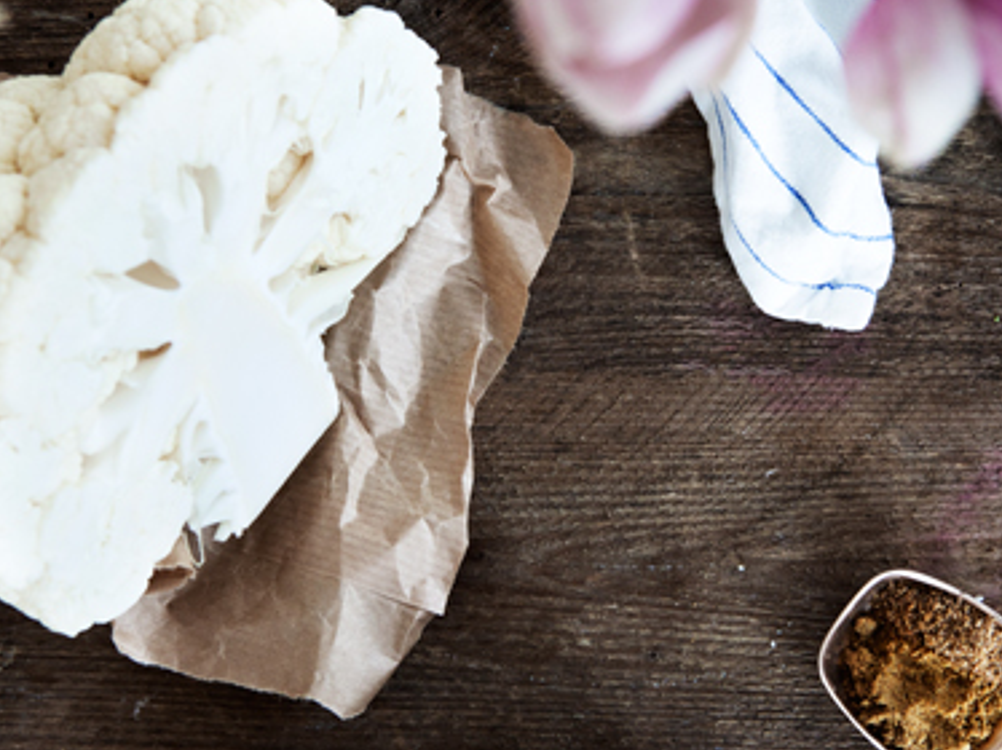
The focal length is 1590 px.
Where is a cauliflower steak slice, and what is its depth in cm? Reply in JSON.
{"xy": [151, 277], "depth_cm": 35.1}
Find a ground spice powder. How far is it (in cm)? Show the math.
Pixel: (928, 673)
Endpoints: (874, 595), (981, 740)
Apparent size = sqrt((981 - 874)**2 + (740 - 595)**2) = 180 px
True size ~ 4.9 cm
Distance = focal length * true size / apparent size = 1590 * 4.9 / 180 = 43.3 cm
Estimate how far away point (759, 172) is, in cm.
41.0
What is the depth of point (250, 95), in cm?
34.8
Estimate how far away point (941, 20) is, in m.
0.217
